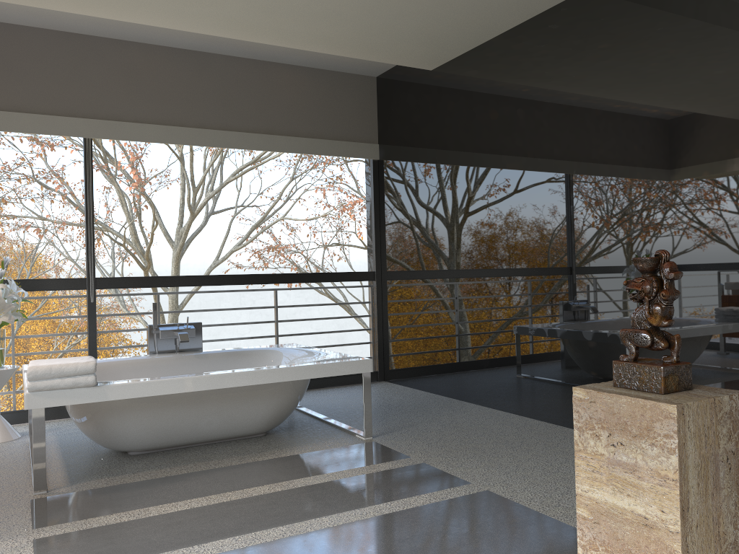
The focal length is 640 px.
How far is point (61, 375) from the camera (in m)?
3.255
